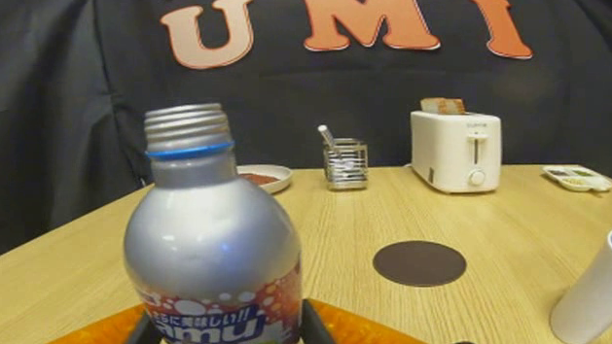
1. Tell which is farther away: the wooden table at (77,290) or the white toaster at (456,152).
the white toaster
2. which of the silver bottle at (212,241) and the dark round coaster at (420,262) does the camera see from farther away
the dark round coaster
3. Would you say the shallow dish at (272,171) sits under 0.4 metres away from the camera? Answer yes or no.
no
